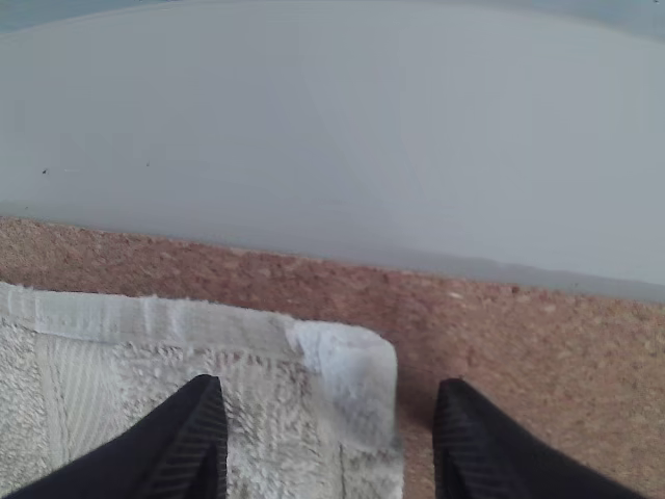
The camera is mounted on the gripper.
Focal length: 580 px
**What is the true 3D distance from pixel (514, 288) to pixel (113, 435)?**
Best guess: 9.3 centimeters.

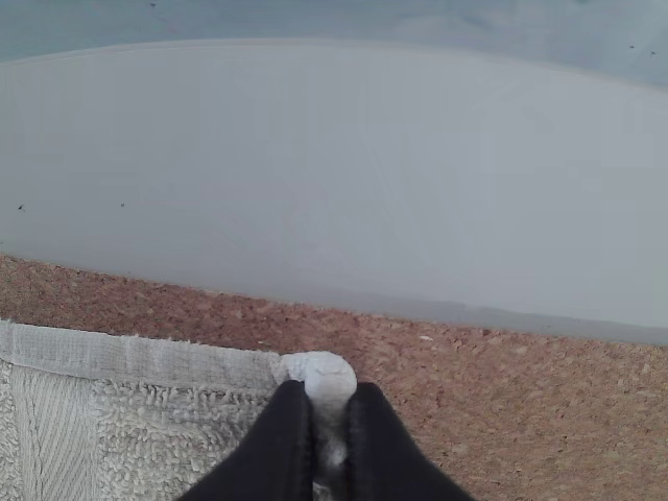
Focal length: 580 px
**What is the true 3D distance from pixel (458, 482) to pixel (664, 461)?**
Best guess: 4.7 centimeters.

